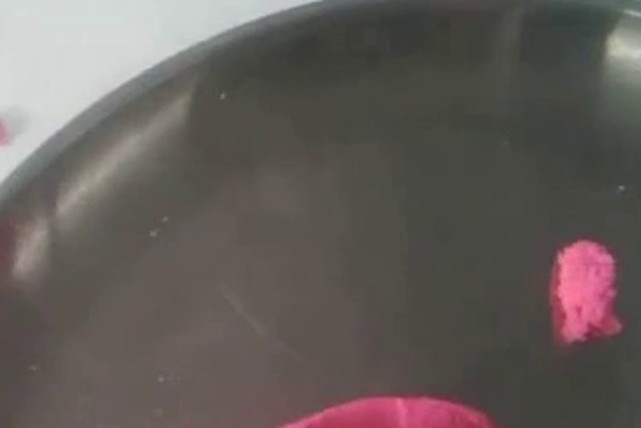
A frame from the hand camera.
1. If the two vertical halves of the frame changed places, would the part of the plate near 177,250 be found to the left of the centre line?
No
2. If an object at the centre and the largest were listed from right to left, would the largest be listed before or after the centre object?
Before
